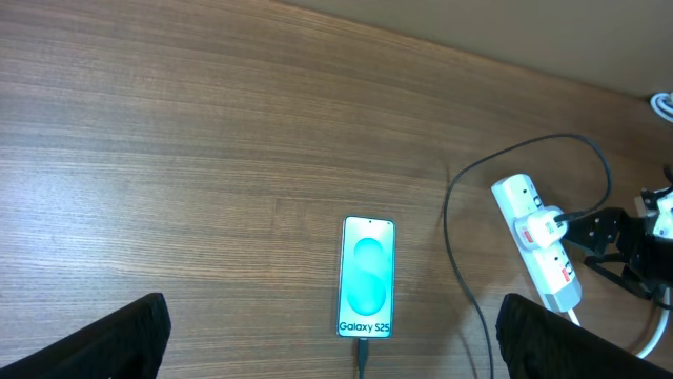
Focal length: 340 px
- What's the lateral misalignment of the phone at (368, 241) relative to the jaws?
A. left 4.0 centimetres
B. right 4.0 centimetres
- B
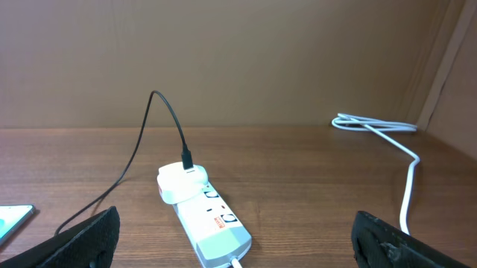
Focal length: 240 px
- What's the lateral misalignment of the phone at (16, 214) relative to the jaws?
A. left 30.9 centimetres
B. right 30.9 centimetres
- A
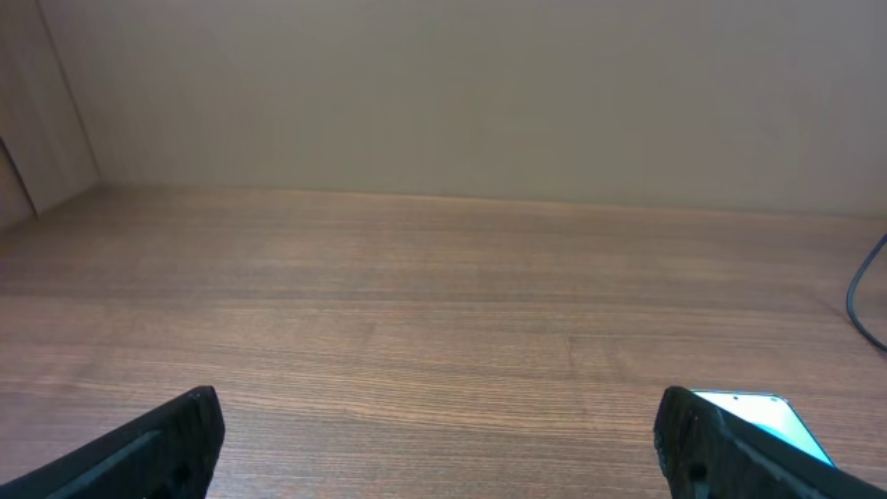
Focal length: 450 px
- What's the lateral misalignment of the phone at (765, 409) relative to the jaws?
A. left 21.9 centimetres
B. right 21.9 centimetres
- B
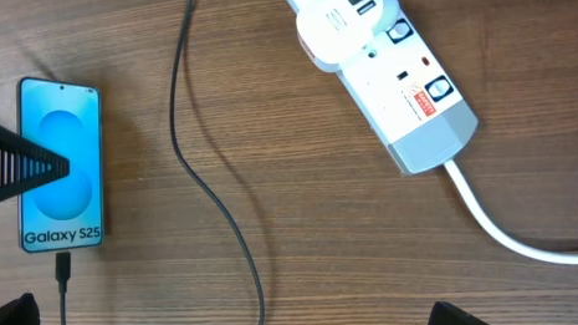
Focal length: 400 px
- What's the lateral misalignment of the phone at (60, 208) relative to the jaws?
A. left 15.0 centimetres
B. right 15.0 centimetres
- A
